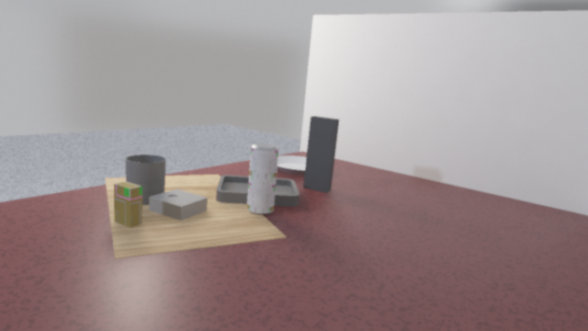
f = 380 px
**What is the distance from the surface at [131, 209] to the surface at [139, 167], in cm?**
11.9

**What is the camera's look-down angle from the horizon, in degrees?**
13

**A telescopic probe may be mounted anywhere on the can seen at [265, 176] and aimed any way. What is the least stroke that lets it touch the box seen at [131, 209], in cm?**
19.6

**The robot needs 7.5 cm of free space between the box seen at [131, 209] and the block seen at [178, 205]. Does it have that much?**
No.

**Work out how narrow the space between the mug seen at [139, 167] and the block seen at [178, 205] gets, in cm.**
1.6

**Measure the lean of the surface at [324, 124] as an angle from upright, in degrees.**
0

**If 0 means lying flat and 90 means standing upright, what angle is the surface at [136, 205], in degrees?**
90

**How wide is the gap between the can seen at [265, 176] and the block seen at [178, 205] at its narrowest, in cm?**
7.7

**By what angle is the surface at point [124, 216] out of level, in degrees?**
90

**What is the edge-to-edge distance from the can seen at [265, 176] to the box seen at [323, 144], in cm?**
19.2

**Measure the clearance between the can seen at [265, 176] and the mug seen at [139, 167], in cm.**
16.8

